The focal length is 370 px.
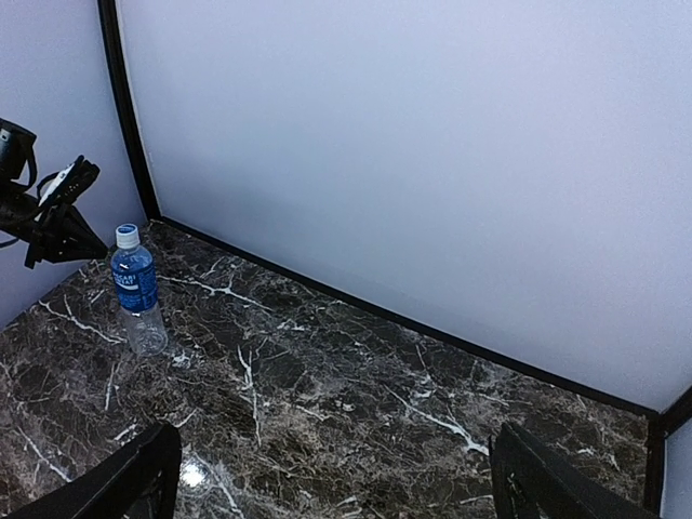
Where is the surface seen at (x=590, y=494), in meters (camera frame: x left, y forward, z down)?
(-0.052, 0.053, 0.048)

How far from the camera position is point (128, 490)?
0.207 feet

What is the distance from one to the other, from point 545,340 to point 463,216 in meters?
0.229

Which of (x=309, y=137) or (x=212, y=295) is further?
(x=212, y=295)

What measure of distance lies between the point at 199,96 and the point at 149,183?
0.339 metres

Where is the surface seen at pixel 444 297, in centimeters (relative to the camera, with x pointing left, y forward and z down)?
(-16.6, 54.5, 5.7)

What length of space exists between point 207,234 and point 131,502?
79.4 cm

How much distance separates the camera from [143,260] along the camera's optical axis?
0.450m

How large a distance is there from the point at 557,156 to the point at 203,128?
1.889ft

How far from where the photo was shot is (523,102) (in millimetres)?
341

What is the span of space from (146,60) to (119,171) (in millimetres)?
283

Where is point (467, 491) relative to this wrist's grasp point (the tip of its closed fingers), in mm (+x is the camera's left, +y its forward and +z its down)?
(-158, 272, 224)

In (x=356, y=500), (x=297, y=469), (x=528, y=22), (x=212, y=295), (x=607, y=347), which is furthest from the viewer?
(x=212, y=295)

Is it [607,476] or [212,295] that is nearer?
[607,476]

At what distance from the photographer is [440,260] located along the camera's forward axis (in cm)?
51.3

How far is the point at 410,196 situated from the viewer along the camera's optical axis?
48.5cm

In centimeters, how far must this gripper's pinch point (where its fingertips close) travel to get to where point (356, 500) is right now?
35.3

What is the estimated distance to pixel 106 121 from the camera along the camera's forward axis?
0.689 m

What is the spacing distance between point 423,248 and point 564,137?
25.0 cm

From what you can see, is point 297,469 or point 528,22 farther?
point 297,469

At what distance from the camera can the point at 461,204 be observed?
451 millimetres

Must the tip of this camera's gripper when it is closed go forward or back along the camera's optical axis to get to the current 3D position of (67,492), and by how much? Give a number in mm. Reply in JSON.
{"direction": "back", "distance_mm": 42}

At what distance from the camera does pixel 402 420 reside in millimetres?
448

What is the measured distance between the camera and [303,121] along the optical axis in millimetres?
508

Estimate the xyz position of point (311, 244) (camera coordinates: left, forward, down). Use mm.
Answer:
(41, 640, -27)

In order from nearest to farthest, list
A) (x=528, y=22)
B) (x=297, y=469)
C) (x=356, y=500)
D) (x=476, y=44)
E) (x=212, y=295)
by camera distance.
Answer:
(x=528, y=22) < (x=476, y=44) < (x=356, y=500) < (x=297, y=469) < (x=212, y=295)

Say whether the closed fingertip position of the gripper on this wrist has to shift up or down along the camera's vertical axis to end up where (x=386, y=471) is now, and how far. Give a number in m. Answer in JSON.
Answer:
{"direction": "down", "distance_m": 0.202}
